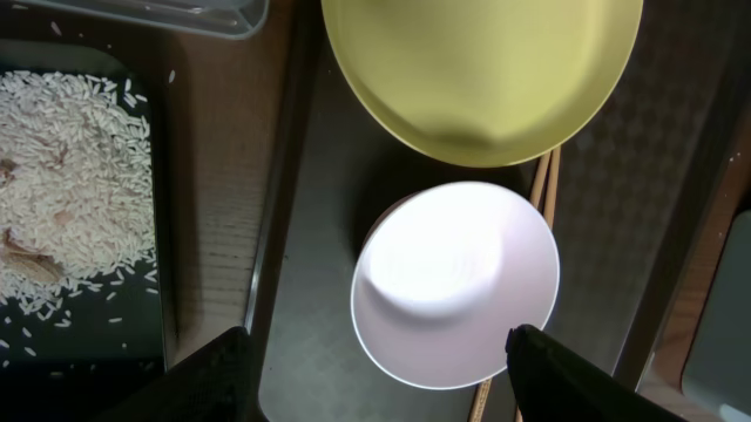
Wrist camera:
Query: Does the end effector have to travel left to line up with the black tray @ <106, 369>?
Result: Yes.
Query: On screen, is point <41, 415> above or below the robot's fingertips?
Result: Below.
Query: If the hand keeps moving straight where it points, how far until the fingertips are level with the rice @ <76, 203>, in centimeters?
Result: Roughly 11 cm.
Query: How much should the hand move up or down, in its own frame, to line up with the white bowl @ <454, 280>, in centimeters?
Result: 8 cm down.
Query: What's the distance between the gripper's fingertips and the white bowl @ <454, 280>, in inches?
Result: Roughly 7 in.
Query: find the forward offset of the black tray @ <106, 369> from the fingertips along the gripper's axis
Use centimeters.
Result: Roughly 9 cm.
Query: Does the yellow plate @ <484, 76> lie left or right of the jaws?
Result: Right.
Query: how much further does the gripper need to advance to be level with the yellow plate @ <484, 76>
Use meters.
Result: Roughly 0.17 m.
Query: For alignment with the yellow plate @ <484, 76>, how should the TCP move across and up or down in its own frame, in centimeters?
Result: 6 cm to the right / 4 cm up.
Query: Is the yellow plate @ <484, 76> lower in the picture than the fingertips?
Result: No.
